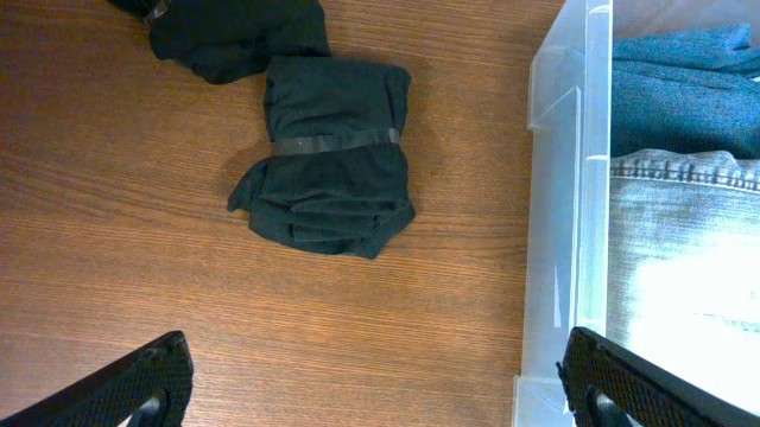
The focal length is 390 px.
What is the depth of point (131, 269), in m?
0.320
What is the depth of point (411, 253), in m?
0.322
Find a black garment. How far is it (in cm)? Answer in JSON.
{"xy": [323, 197], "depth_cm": 28.7}
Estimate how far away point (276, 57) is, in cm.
30.1
